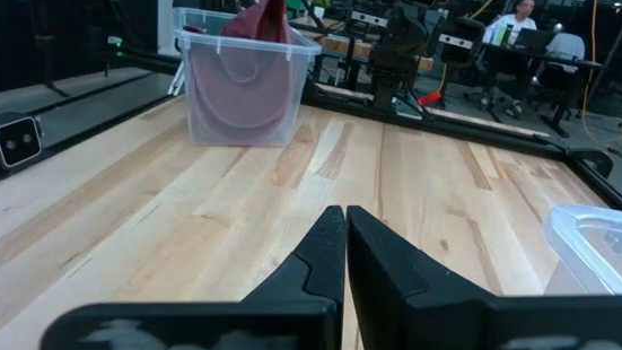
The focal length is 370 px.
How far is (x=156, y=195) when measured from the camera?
38.8cm

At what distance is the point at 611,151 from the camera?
12.273ft

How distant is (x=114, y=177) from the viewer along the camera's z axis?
0.404 metres

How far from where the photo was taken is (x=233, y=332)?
35 millimetres

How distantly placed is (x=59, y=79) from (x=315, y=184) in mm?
3459

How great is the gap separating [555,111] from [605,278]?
208.97 inches

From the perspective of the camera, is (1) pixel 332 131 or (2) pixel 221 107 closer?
(2) pixel 221 107

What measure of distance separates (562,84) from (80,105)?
5015 millimetres

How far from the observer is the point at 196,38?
0.452 metres

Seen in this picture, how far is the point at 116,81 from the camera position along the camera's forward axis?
337.8cm

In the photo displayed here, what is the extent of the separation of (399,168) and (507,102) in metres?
4.603

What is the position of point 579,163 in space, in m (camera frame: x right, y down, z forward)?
(0.493, -0.022, 0.659)

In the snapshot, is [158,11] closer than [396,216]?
No

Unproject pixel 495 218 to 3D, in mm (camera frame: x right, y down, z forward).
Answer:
(234, 55, 463)

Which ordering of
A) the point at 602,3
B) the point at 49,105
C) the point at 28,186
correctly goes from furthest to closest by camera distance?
the point at 602,3, the point at 49,105, the point at 28,186

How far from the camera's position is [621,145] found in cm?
403.6

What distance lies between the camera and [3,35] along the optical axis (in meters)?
2.540

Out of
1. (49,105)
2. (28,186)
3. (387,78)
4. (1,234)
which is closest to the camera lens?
(1,234)

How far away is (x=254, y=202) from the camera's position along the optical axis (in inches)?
16.01

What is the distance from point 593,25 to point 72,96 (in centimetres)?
530.7

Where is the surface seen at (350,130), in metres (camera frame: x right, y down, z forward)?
(0.072, -0.081, 0.662)

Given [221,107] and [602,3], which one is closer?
[221,107]

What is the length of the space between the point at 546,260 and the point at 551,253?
0.061 ft
